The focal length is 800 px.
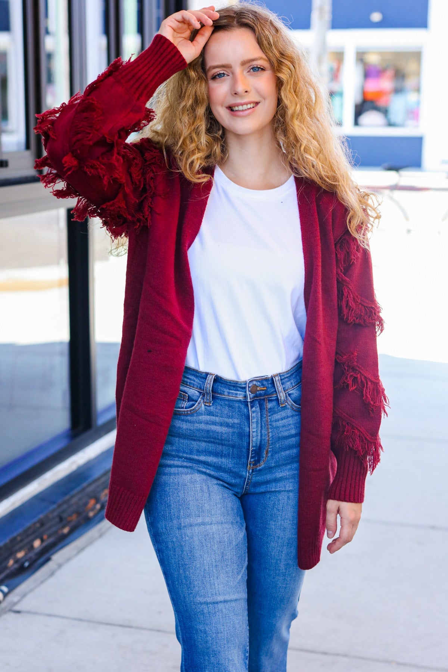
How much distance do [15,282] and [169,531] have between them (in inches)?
103

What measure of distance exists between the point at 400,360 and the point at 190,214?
4.90 m

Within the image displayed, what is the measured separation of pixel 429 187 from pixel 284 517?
15.6 m

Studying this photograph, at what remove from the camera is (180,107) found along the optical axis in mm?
2156

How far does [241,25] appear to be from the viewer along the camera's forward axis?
2.04 metres

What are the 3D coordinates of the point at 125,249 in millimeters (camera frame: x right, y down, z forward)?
(-278, -244, 2240)

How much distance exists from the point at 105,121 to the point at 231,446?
839mm

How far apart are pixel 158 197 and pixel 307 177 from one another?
40cm

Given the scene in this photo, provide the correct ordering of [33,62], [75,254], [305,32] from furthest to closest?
[305,32]
[75,254]
[33,62]

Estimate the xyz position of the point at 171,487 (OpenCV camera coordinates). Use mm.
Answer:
(-124, 357, 1877)

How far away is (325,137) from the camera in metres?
2.18

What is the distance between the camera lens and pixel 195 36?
2.06 meters

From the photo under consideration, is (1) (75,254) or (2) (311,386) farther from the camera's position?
(1) (75,254)

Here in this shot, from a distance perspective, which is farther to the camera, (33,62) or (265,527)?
(33,62)

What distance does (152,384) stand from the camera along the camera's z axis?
1.87 metres

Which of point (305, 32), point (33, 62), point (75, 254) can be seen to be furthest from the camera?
point (305, 32)

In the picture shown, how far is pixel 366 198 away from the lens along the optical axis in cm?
213

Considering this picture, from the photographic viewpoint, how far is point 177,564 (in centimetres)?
183

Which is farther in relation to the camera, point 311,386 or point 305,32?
point 305,32

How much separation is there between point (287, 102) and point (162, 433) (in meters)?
0.93

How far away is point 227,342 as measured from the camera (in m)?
1.91

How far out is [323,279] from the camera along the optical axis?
78.7 inches

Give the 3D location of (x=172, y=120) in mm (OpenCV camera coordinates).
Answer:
(-142, -595, 2197)
